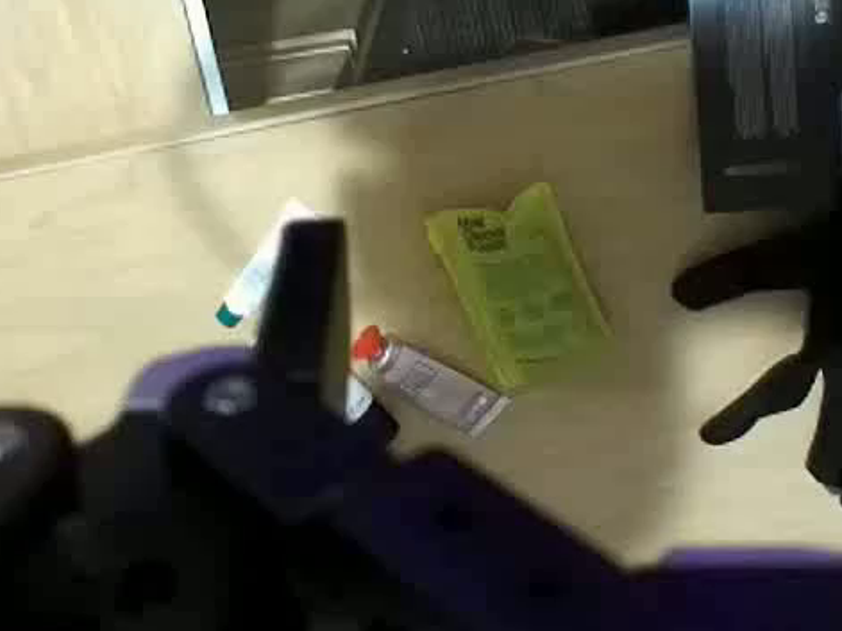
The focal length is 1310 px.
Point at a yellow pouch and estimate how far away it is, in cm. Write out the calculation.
Location: (508, 258)
Edges: (465, 308), (578, 263)
Size in the image = sqrt((578 - 465)**2 + (308 - 263)**2) = 122 px
Physical size ~ 5.7 cm
Distance = focal length * physical size / size in the image = 1310 * 5.7 / 122 = 61.2 cm
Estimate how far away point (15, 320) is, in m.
0.628
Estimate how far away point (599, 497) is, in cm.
66.8
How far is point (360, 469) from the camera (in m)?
0.099
